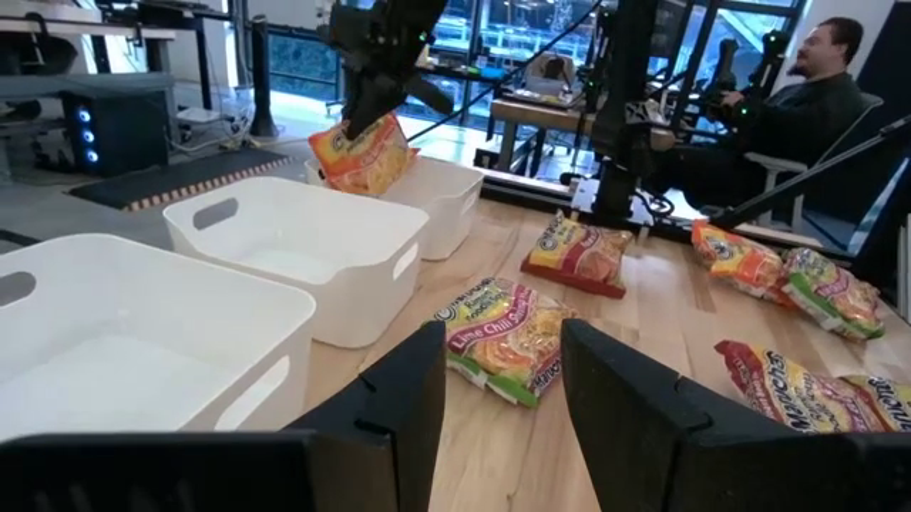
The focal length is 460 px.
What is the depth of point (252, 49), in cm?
344.9
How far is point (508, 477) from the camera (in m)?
0.280
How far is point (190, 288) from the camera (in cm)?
31.3
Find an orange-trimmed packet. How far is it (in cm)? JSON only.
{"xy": [574, 258], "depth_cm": 51.9}
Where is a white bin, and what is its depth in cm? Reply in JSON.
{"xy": [157, 342], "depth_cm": 33.8}
